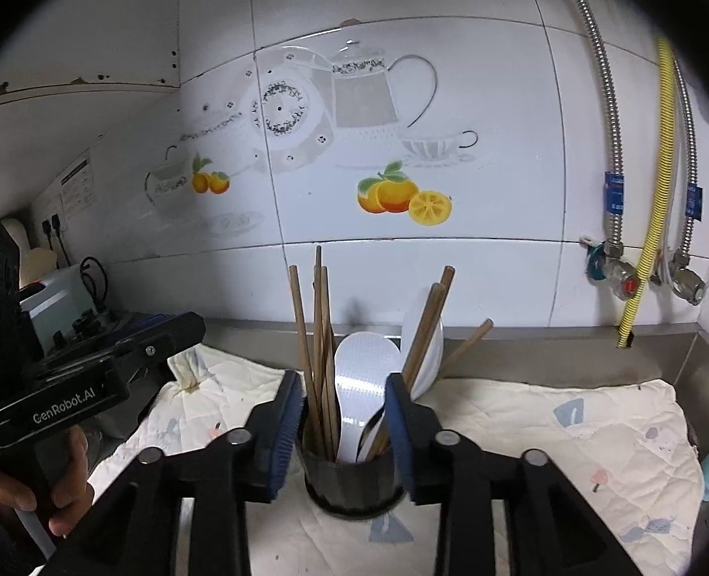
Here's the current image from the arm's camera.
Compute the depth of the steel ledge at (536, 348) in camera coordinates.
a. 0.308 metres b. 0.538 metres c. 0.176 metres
a
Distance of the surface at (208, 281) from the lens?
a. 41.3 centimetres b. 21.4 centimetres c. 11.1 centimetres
a
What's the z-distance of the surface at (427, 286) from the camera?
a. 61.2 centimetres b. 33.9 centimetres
b
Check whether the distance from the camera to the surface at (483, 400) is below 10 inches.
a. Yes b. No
b
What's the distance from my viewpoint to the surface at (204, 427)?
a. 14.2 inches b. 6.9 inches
a
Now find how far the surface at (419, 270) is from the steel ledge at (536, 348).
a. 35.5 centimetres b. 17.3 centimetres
b
